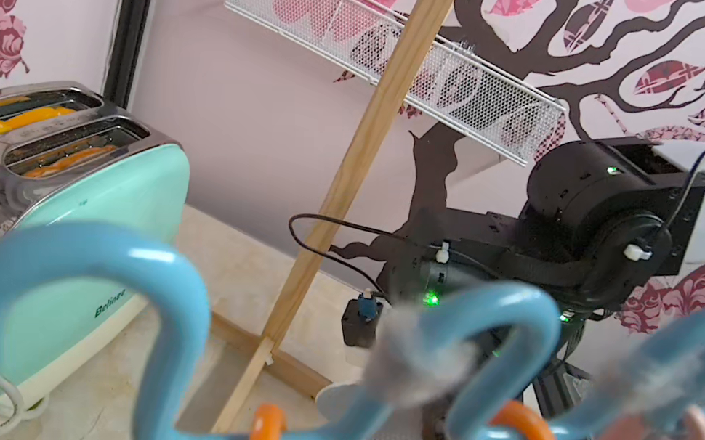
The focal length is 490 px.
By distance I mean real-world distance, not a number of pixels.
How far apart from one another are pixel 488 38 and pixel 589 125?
0.173 metres

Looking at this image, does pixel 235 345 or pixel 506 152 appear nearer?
pixel 235 345

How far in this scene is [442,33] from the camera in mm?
673

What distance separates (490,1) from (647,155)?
368 mm

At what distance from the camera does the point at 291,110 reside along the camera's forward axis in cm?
73.0

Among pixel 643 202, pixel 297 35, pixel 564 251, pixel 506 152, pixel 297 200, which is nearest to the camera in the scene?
pixel 643 202

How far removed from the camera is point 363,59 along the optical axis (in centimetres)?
68.4

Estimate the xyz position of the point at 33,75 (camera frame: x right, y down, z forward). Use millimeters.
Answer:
(-389, -167, 526)

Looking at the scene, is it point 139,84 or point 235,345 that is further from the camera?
point 139,84

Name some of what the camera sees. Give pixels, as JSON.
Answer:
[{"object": "hanger", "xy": [80, 246]}]

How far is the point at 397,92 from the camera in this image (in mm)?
398

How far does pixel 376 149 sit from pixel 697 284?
61.4cm

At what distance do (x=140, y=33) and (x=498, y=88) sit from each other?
517 mm

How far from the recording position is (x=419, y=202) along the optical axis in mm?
781

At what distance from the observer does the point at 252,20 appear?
67.6cm

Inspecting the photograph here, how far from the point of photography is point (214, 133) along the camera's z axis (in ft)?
2.475

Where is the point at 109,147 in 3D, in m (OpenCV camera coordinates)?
(-0.218, -0.061, 0.402)

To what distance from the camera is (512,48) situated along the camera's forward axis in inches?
26.59
